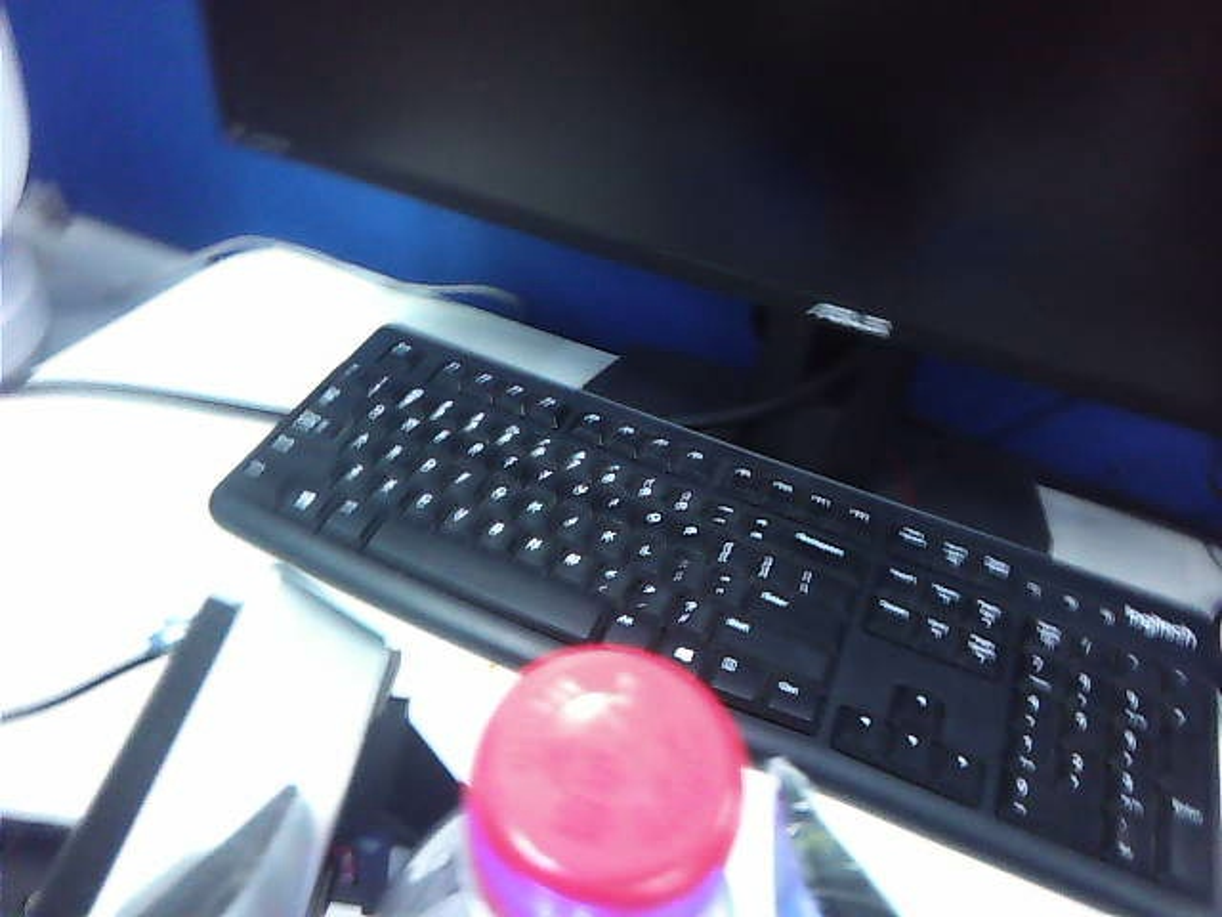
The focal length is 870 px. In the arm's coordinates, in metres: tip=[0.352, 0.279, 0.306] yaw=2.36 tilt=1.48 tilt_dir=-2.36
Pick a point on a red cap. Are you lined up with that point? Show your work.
Red cap: at (606, 772)
Spot straight below the gripper: (540, 793)
Error right in the image ≈ 0.006 m
Error up in the image ≈ -0.002 m
Image right, in the arm's axes = (cos(yaw), sin(yaw)) = (cos(2.36), sin(2.36)) = (-0.710, 0.704)
Image up, in the arm's axes = (-sin(yaw), cos(yaw)) = (-0.704, -0.710)
Move = error right × image right + error up × image up = 0.006 × (-0.710, 0.704) + (-0.002) × (-0.704, -0.710) = (-0.003, 0.006) m
Target = tip + move = (0.352, 0.279) + (-0.003, 0.006) = (0.349, 0.285) m
Length of the move = √((-0.003)² + 0.006²) = 0.007 m
Lined up (within 0.02 m)? 0.007 < 0.02, so yes
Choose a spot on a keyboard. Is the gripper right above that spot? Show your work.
Keyboard: at (764, 574)
Spot straight below the gripper: (540, 793)
Error right in the image ≈ 0.086 m
Error up in the image ≈ 0.229 m
Image right, in the arm's axes = (cos(yaw), sin(yaw)) = (cos(2.36), sin(2.36)) = (-0.710, 0.704)
Image up, in the arm's axes = (-sin(yaw), cos(yaw)) = (-0.704, -0.710)
Move = error right × image right + error up × image up = 0.086 × (-0.710, 0.704) + 0.229 × (-0.704, -0.710) = (-0.222, -0.102) m
Target = tip + move = (0.352, 0.279) + (-0.222, -0.102) = (0.130, 0.177) m
Length of the move = √((-0.222)² + (-0.102)²) = 0.244 m
Lined up (within 0.02 m)? 0.244 ≥ 0.02, so no
